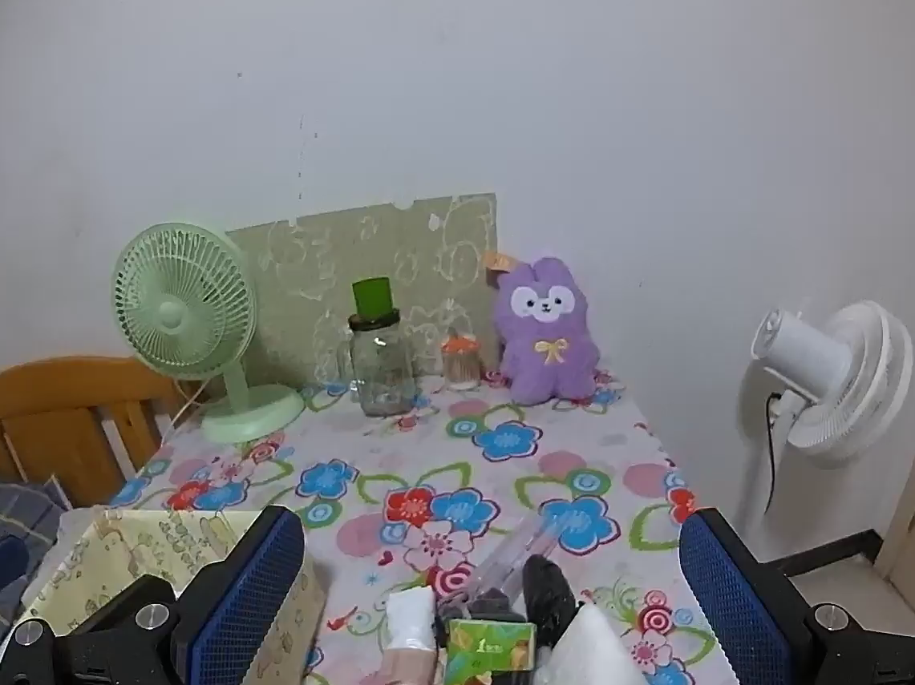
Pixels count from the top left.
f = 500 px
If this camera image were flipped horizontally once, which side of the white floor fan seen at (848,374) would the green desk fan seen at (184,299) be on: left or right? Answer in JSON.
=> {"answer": "right"}
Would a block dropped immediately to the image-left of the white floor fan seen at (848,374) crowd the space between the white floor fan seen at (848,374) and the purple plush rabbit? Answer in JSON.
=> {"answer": "yes"}
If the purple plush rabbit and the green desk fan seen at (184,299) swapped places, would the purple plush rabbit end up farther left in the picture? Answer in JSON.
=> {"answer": "yes"}
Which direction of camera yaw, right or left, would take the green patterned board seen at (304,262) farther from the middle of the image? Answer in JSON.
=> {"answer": "right"}
